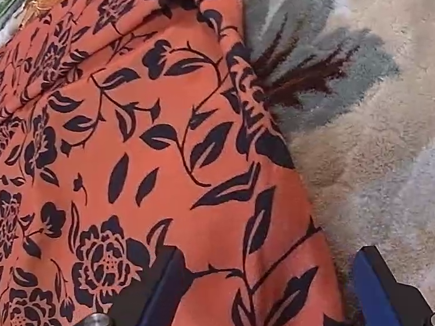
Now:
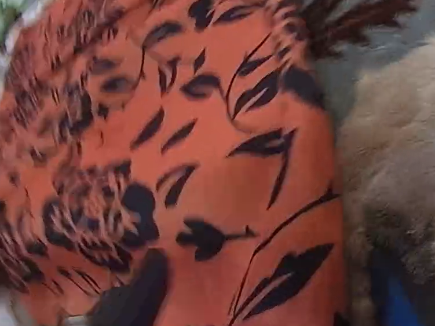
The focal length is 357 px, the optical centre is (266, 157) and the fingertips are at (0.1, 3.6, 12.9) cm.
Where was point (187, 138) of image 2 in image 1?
[155, 186]
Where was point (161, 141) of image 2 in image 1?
[131, 186]
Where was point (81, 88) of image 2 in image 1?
[44, 121]
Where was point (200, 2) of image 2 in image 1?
[154, 50]
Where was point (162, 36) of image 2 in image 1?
[119, 80]
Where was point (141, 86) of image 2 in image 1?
[100, 127]
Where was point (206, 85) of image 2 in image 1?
[164, 135]
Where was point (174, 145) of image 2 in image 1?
[143, 191]
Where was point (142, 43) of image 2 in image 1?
[100, 85]
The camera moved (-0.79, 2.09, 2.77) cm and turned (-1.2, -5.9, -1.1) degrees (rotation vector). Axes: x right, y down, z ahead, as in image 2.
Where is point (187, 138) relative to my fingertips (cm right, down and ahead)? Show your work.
Match in image 1: (155, 186)
Lens distortion: small
Corrected for the turn = (155, 186) rotated by (1.2, 5.9, 1.1) degrees = (194, 176)
Parallax in y = 176 - 138 = 38 px
Pixels from centre = 176 - 157 = 19 px
Depth = (focal length * move down - pixels from centre * move ahead) / parallax = (357 * 2.09 - 19 * 2.77) / 38 = (746.13 - 52.63) / 38 = 693.5 / 38 = 18.2 cm
Right of the camera = (x - centre x) * depth / focal length = (187 - 266) * 18.2 / 357 = -4.0 cm
Down from the camera = (y - centre y) * depth / focal length = (138 - 157) * 18.2 / 357 = -1.0 cm
Offset = (right, down, depth) - fingertips = (-4.0, -1.0, 18.2) - (0.1, 3.6, 12.9) = (-4.1, -4.6, 5.3) cm
Would closing now pinch that exact spot? no
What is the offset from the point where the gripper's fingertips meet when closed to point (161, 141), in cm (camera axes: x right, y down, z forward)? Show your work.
Match in image 1: (131, 186)
Lens distortion: too large to triangulate
Depth: about 18.3 cm
Right of the camera = (x - centre x) * depth / focal length = (161 - 266) * 18.3 / 357 = -5.4 cm
Down from the camera = (y - centre y) * depth / focal length = (141 - 157) * 18.3 / 357 = -0.8 cm
Offset = (right, down, depth) - fingertips = (-5.4, -0.8, 18.3) - (0.1, 3.6, 12.9) = (-5.5, -4.4, 5.4) cm
Would closing now pinch that exact spot? no
